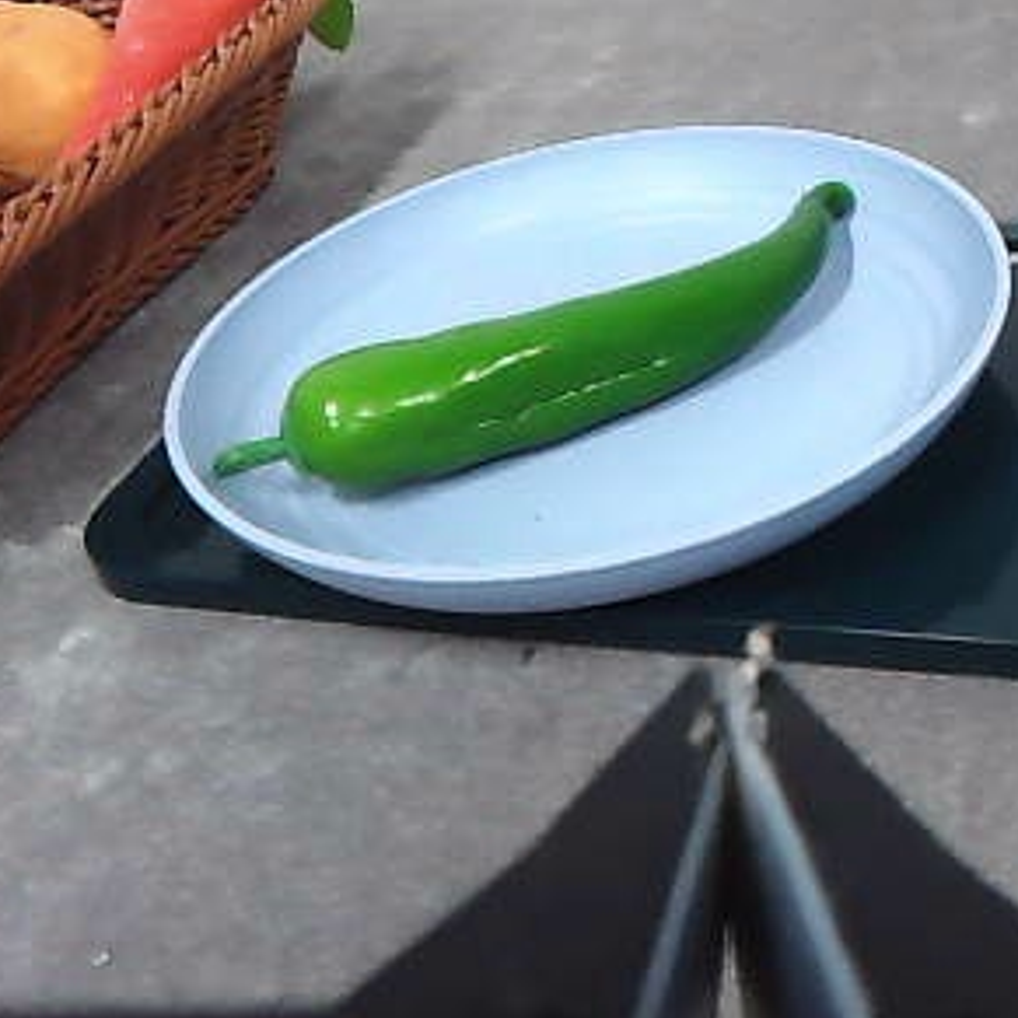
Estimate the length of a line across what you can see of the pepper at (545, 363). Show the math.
Physical size: about 3.0 cm
Edges: (527, 312), (570, 435)
Size in the image = sqrt((570 - 527)^2 + (435 - 312)^2) = 130 px
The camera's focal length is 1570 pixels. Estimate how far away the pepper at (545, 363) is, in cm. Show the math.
Depth = focal length * physical size / size in the image = 1570 * 3.0 / 130 = 36.2 cm
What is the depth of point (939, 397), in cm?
31.9
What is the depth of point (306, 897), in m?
0.28
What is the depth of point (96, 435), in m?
0.43
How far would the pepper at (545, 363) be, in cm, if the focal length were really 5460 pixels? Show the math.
Depth = focal length * physical size / size in the image = 5460 * 3.0 / 130 = 126.0 cm
